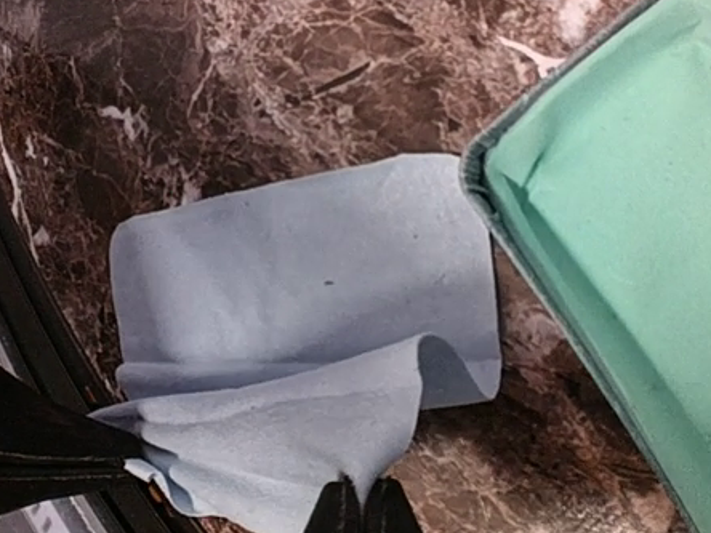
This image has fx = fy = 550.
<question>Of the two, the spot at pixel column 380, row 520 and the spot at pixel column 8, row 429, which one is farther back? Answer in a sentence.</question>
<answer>The spot at pixel column 8, row 429 is the more distant one.</answer>
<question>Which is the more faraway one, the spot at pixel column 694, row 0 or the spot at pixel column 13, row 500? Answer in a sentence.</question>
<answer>The spot at pixel column 13, row 500 is the farther one.</answer>
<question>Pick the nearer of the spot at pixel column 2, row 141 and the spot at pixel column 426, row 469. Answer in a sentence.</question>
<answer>That's the spot at pixel column 426, row 469.</answer>
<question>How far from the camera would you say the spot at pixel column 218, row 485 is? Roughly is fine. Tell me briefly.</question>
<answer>Depth: 14 cm.</answer>
